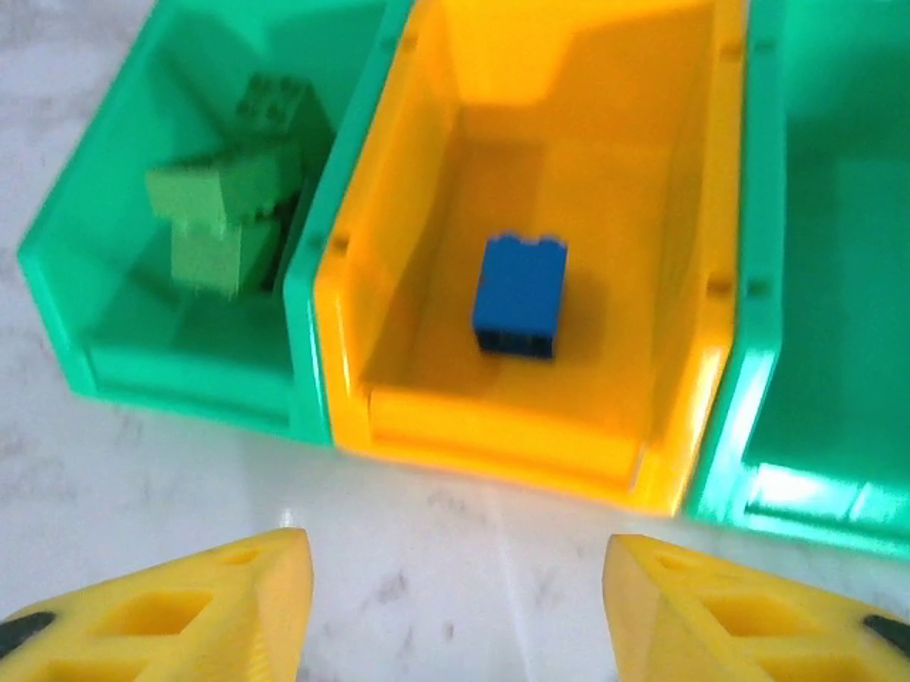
<question>Determine the vertical component, in the gripper camera image, of the yellow-orange bin at column 576, row 121's offset from the gripper's pointing line.
a: up by 6 centimeters
b: down by 6 centimeters</question>
<answer>a</answer>
<question>The distance from the gripper fingertips to the blue lego at column 522, row 273 is what?
a: 14 centimeters
b: 116 centimeters
c: 57 centimeters
d: 28 centimeters</question>
<answer>a</answer>
<question>Would the gripper still be short of the yellow-orange bin at column 576, row 121 after advancing 30 centimeters in the direction it points?
a: Yes
b: No</question>
<answer>b</answer>
<question>How far should you strafe to line up with the yellow-orange bin at column 576, row 121?
a: left by 5 centimeters
b: right by 5 centimeters</question>
<answer>b</answer>
<question>Given the gripper's current pointing direction, how far ahead of the fingertips is the adjoining green bin at column 253, row 340?
a: 8 centimeters
b: 17 centimeters</question>
<answer>b</answer>
<question>To get my fingers lined up with the adjoining green bin at column 253, row 340, which way and how far do I move sideways?
a: right by 10 centimeters
b: left by 10 centimeters</question>
<answer>b</answer>
